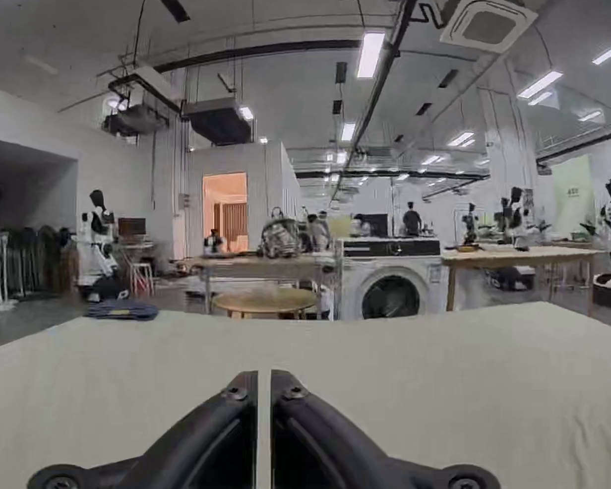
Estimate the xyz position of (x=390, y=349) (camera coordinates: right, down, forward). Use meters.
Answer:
(0.249, 0.293, 0.751)

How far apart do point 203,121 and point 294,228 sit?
4.615m

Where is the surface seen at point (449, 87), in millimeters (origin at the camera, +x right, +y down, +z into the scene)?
(4591, -4738, 7193)

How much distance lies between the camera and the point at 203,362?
24.85 inches

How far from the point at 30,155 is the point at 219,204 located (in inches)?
180.66

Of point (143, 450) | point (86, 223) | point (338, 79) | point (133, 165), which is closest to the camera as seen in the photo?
point (143, 450)

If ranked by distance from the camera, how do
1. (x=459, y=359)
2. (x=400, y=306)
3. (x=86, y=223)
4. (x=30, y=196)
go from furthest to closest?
(x=30, y=196) > (x=86, y=223) > (x=400, y=306) > (x=459, y=359)

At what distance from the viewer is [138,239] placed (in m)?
4.799

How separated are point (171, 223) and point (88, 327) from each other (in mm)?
5565

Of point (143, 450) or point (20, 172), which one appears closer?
point (143, 450)

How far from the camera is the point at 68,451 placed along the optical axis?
0.237 m

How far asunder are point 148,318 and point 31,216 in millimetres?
5635

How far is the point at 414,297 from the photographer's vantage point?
1.587m

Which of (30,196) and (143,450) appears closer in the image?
(143,450)

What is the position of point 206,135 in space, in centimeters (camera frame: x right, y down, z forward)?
(-215.5, -248.8, 576.0)

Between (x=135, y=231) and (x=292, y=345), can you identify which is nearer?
(x=292, y=345)

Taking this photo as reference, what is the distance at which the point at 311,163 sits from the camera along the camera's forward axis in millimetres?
8852

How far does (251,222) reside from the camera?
654.5cm

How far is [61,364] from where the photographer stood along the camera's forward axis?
464 millimetres

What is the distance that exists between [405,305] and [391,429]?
1307mm

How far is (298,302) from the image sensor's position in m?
1.850

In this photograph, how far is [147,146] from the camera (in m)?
5.728

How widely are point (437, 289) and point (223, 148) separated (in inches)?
247.32
